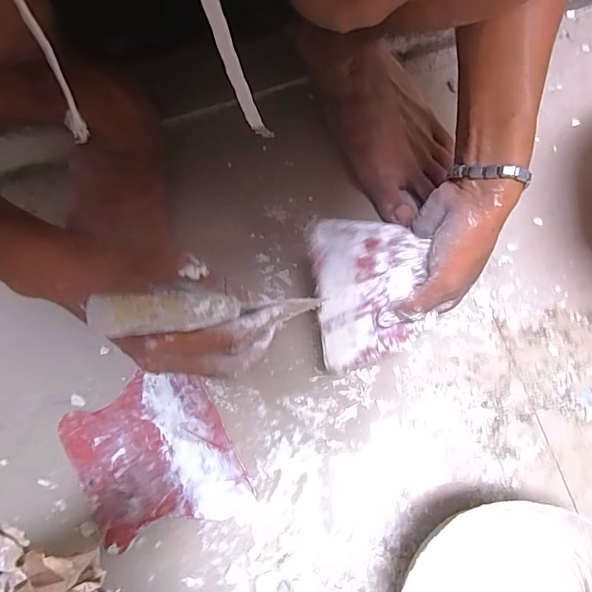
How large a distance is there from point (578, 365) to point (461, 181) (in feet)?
0.711

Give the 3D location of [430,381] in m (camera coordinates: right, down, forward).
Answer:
(0.131, 0.082, 0.412)

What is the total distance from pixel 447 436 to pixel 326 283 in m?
0.186

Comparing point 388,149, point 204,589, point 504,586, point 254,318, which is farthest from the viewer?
point 388,149

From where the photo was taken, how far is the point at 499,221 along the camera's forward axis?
1.078 feet

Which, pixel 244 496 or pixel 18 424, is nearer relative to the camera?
pixel 244 496

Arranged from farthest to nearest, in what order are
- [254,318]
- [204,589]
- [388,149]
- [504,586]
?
[388,149] > [204,589] > [504,586] > [254,318]

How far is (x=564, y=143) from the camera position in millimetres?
464

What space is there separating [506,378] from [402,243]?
0.175 metres

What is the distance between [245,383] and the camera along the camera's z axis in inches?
17.24

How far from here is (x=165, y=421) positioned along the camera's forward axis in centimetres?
43.2

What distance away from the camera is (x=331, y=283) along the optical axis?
356 millimetres

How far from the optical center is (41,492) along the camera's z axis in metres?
0.430

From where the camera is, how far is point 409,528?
0.376 meters

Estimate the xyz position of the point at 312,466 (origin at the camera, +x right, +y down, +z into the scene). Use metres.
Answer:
(0.017, 0.157, 0.404)

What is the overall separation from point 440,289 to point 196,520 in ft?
0.960

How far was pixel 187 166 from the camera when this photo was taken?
0.506 metres

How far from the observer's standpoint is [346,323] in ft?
1.197

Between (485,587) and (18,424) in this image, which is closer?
(485,587)

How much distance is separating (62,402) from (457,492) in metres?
0.379

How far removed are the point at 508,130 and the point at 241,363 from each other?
0.822ft

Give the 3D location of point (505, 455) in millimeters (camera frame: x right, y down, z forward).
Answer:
(195, 148, 381)
